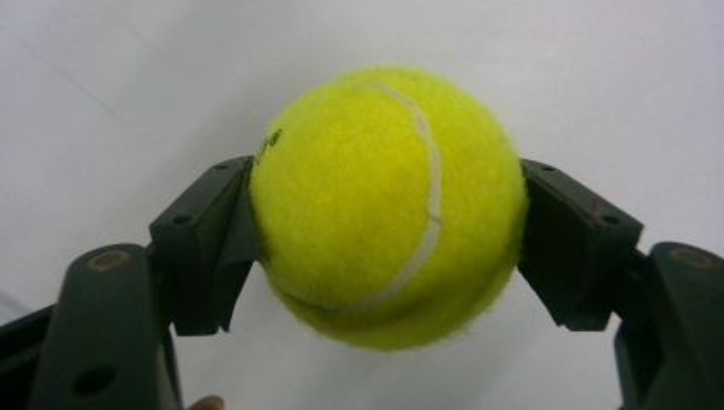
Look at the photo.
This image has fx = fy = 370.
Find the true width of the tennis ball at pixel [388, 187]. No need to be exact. 0.07 metres.
